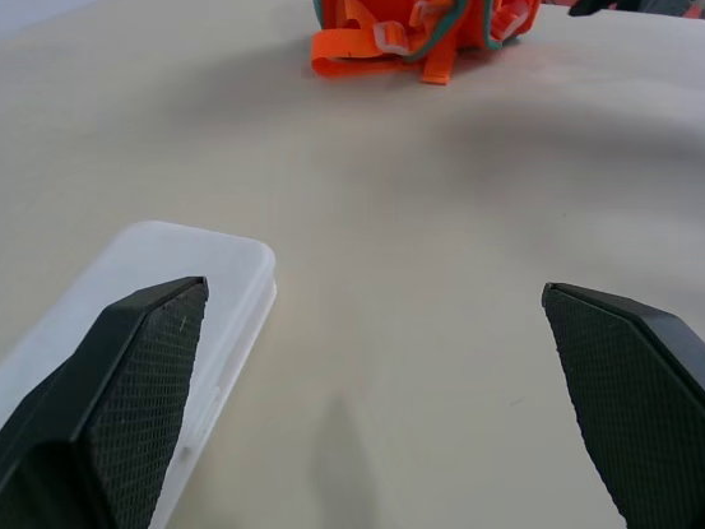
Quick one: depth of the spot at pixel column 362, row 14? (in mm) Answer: 460 millimetres
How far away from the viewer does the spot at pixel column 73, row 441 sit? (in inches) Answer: 2.2 inches
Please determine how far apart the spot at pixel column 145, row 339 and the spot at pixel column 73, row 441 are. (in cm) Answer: 1.9 centimetres
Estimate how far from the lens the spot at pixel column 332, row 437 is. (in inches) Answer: 7.7 inches
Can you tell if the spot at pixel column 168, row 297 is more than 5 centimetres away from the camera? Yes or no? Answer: Yes
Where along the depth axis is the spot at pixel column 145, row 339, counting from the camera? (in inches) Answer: 2.8 inches
